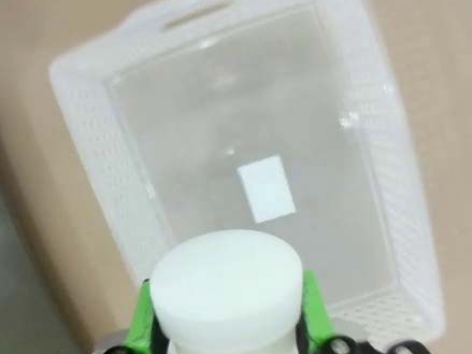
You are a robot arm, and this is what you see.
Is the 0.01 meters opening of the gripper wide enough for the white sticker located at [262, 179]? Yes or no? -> no
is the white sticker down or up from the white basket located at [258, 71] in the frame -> down
